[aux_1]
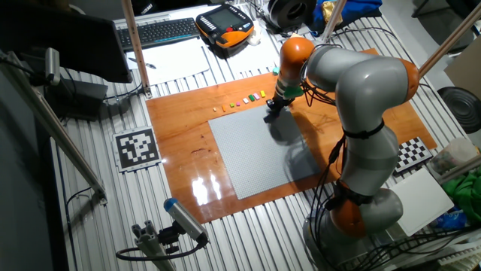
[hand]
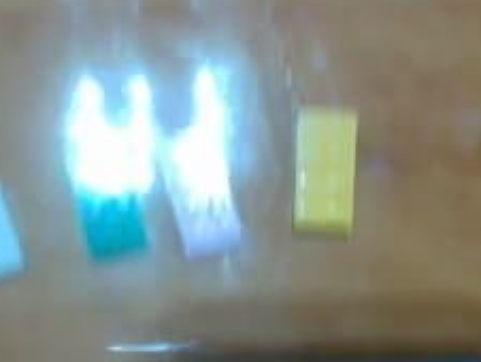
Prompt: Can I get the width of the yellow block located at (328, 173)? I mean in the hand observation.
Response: approximately 16 millimeters

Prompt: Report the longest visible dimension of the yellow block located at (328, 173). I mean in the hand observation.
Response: approximately 35 millimeters

